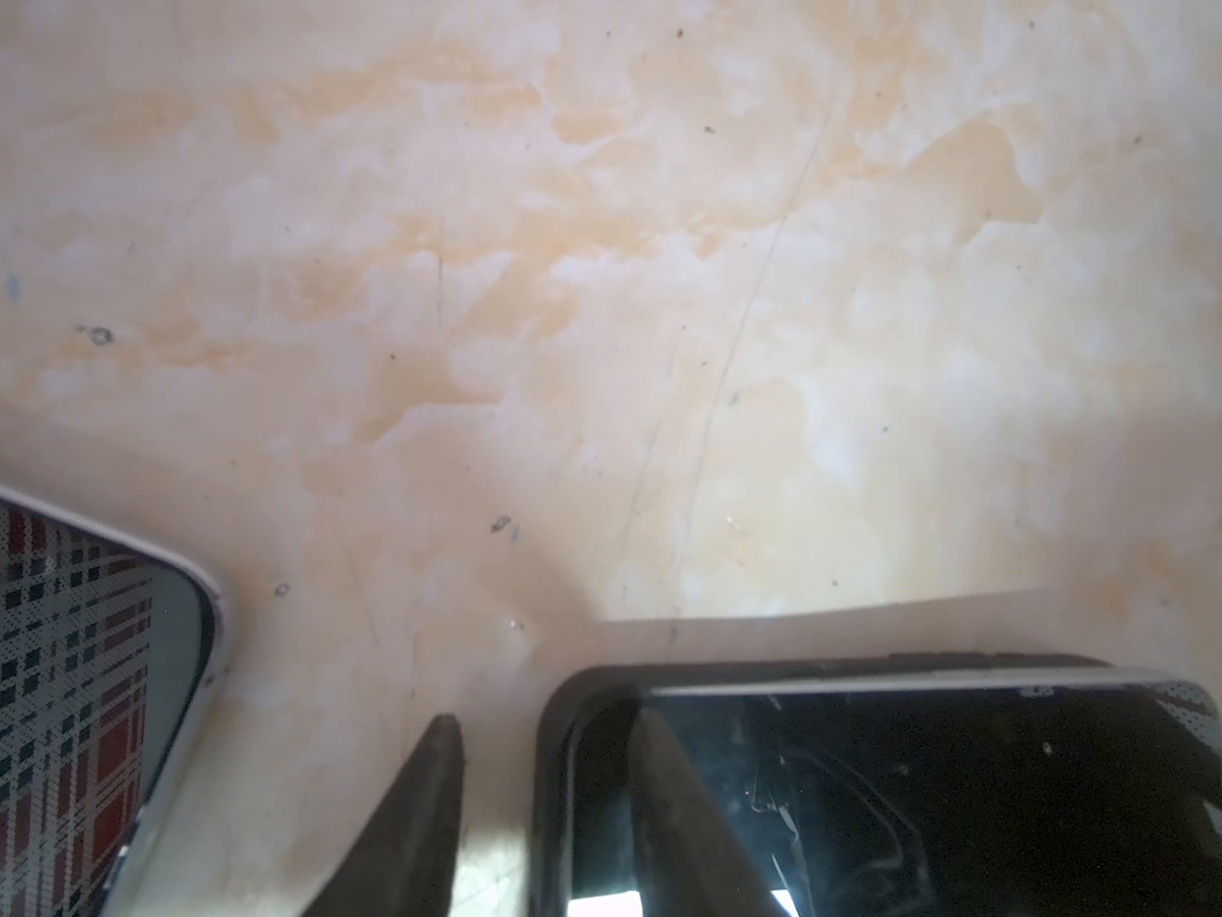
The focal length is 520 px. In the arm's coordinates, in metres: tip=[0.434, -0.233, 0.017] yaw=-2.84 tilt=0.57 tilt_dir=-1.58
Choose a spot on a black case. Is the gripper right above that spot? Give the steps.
Black case: at (548, 793)
Spot straight below the gripper: (533, 738)
Offset right in the image ≈ 0.003 m
Offset up in the image ≈ -0.008 m
Image right, in the arm's axes = (cos(yaw), sin(yaw)) = (cos(-2.84), sin(-2.84)) = (-0.955, -0.297)
Image up, in the arm's axes = (-sin(yaw), cos(yaw)) = (0.297, -0.955)
Move = offset right × image right + offset up × image up = 0.003 × (-0.955, -0.297) + (-0.008) × (0.297, -0.955) = (-0.005, 0.007) m
New position = tip + move = (0.434, -0.233) + (-0.005, 0.007) = (0.429, -0.226) m
Length of the move = √((-0.005)² + 0.007²) = 0.009 m
Lined up (within 0.02 m)? 0.009 < 0.02, so yes
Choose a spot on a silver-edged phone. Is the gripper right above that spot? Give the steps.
Silver-edged phone: at (951, 793)
Spot straight below the gripper: (533, 738)
Offset right in the image ≈ 0.089 m
Offset up in the image ≈ -0.016 m
Image right, in the arm's axes = (cos(yaw), sin(yaw)) = (cos(-2.84), sin(-2.84)) = (-0.955, -0.297)
Image up, in the arm's axes = (-sin(yaw), cos(yaw)) = (0.297, -0.955)
Move = offset right × image right + offset up × image up = 0.089 × (-0.955, -0.297) + (-0.016) × (0.297, -0.955) = (-0.090, -0.011) m
New position = tip + move = (0.434, -0.233) + (-0.090, -0.011) = (0.344, -0.244) m
Length of the move = √((-0.090)² + (-0.011)²) = 0.091 m
Lined up (within 0.02 m)? 0.091 ≥ 0.02, so no
